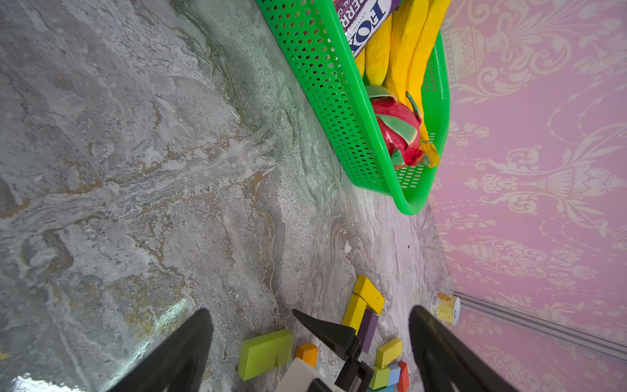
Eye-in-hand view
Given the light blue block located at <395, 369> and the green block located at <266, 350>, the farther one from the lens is the light blue block.
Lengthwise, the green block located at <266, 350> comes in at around 6.3 cm.
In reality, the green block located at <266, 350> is 3.8 cm wide.
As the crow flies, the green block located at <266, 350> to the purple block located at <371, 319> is 22.5 cm.
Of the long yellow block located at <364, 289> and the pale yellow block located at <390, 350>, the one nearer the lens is the long yellow block.
